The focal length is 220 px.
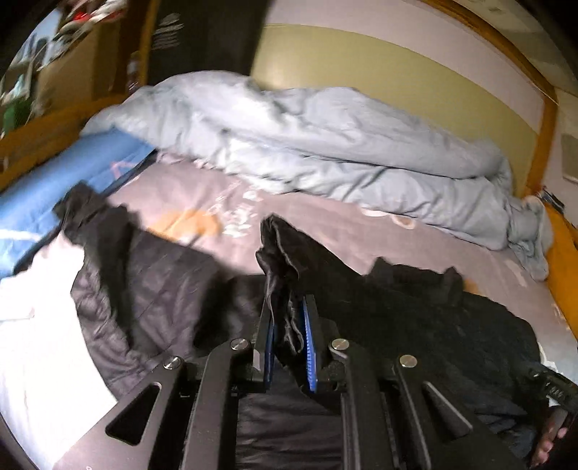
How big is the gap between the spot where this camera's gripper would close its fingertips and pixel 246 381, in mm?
69

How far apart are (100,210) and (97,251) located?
205mm

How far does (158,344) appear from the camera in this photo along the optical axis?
167 mm

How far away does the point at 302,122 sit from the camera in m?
0.452

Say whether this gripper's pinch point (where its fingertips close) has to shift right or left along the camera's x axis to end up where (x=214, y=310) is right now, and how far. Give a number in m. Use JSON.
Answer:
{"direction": "left", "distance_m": 0.072}

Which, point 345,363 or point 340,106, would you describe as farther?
point 340,106

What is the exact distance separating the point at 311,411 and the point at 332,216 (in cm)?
38.0

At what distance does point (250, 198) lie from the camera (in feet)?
1.505

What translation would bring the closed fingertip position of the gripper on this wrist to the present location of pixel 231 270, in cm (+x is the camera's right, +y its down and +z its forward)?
(-7.9, 0.2, 17.2)

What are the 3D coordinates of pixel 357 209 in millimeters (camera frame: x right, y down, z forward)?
(158, -79, 487)

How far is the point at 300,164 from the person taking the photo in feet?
1.569

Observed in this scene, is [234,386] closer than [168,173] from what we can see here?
Yes

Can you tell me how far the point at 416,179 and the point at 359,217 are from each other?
0.608ft

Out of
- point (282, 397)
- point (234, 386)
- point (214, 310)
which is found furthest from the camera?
point (214, 310)

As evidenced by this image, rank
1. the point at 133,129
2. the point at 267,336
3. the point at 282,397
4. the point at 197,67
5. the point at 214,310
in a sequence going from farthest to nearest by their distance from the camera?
the point at 197,67, the point at 133,129, the point at 214,310, the point at 282,397, the point at 267,336

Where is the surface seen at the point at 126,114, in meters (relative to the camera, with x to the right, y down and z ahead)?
(-0.467, -0.373, 0.429)

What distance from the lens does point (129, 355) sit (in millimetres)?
141

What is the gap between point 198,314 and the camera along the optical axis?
0.597 feet

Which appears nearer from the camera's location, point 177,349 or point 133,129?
point 177,349

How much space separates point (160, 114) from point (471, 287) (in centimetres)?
88.7

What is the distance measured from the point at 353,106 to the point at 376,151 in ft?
0.442

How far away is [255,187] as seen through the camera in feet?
1.630

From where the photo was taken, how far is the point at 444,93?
57.4 centimetres

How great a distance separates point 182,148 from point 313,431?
2.175 feet

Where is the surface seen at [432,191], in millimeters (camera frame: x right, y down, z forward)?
(353, -128, 451)

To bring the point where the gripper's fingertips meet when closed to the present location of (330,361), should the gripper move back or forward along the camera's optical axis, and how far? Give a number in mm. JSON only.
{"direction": "back", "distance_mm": 59}

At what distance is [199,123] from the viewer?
500 mm
